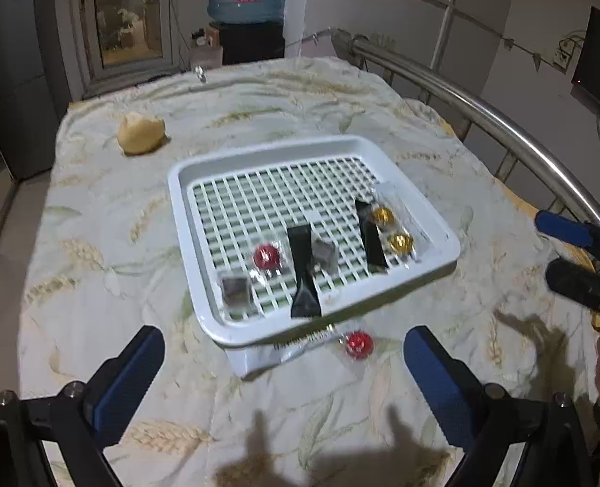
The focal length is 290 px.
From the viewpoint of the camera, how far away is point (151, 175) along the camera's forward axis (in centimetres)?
37.9

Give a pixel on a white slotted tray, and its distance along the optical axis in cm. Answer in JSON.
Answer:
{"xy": [213, 321], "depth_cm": 23.0}

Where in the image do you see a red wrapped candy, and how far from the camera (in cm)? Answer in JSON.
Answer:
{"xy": [267, 258], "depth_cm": 28.4}

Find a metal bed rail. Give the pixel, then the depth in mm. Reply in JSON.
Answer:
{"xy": [499, 119], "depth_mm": 451}

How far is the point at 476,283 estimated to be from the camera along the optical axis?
0.33 m

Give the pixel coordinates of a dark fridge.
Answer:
(13, 77)

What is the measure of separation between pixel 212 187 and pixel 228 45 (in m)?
0.72

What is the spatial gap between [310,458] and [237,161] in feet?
1.18

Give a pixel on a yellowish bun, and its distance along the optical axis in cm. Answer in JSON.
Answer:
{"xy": [141, 134], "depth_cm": 38.5}

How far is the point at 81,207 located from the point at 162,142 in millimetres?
186

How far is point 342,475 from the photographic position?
0.18 meters

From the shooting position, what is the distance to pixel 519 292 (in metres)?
0.32

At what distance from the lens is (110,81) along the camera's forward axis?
5.770 feet

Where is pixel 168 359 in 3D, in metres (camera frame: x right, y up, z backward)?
(-0.118, -0.106, -0.227)

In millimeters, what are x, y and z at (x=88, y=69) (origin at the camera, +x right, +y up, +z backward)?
(-1712, 1450, -1561)

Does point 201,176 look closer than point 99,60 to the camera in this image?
Yes

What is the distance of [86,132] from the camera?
0.44m

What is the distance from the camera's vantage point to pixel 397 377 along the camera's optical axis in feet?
0.81

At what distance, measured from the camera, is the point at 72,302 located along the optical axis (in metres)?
0.24

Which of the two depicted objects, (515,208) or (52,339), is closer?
(52,339)

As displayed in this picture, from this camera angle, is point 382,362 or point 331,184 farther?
point 331,184

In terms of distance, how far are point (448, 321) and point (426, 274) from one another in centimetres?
6.4
